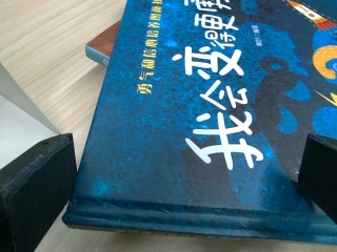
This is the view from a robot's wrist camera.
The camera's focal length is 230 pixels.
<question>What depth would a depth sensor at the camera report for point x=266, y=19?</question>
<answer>~162 mm</answer>
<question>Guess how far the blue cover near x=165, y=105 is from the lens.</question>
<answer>~102 mm</answer>
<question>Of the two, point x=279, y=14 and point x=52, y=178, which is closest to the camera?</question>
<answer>Point x=52, y=178</answer>
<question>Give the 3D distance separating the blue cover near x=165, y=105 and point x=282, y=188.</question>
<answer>~57 mm</answer>
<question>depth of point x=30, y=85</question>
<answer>~169 mm</answer>
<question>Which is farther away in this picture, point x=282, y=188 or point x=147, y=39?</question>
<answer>Point x=147, y=39</answer>
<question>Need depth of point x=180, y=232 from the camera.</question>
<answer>~78 mm</answer>
